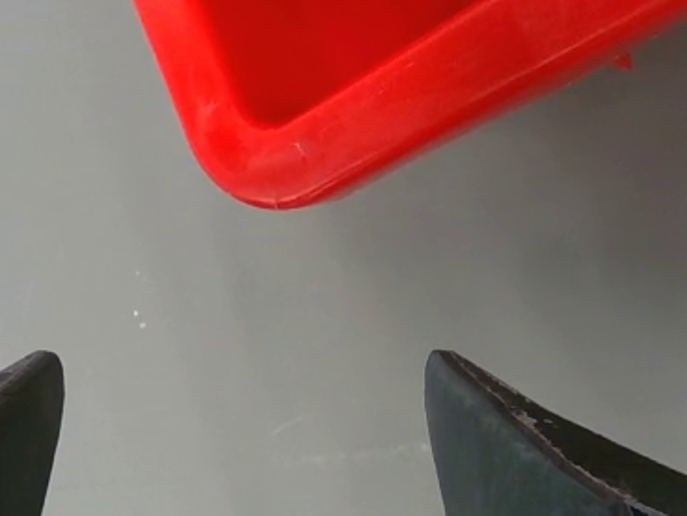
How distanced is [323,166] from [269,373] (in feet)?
0.41

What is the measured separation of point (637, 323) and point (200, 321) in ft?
0.43

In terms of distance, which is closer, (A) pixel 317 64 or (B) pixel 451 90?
(B) pixel 451 90

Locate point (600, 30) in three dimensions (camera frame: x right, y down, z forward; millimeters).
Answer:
(31, -27, 91)

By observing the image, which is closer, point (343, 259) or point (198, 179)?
point (343, 259)

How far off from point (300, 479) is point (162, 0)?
0.15m

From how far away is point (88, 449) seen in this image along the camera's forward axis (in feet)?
0.92

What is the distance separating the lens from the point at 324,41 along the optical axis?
14.6 cm

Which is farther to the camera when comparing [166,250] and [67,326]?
[67,326]

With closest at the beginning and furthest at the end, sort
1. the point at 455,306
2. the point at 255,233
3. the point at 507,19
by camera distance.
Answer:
the point at 507,19 → the point at 455,306 → the point at 255,233

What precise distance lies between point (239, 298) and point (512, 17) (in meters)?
0.15

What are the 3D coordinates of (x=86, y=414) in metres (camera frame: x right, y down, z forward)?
(-0.101, 0.061, 0.276)

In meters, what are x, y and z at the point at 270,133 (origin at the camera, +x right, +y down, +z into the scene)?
(-0.012, -0.020, 0.117)

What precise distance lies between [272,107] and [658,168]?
8.8cm

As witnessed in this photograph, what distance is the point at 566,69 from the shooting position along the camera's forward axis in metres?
0.10

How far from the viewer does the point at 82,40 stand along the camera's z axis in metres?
0.25

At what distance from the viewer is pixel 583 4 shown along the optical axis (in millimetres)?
92

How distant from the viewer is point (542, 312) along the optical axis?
7.13 inches

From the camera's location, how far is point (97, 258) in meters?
0.26

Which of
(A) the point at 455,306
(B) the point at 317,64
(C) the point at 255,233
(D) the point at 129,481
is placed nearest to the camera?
(B) the point at 317,64

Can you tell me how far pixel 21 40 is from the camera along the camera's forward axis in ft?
0.87

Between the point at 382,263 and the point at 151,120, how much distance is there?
3.72 inches

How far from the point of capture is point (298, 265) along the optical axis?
215 mm
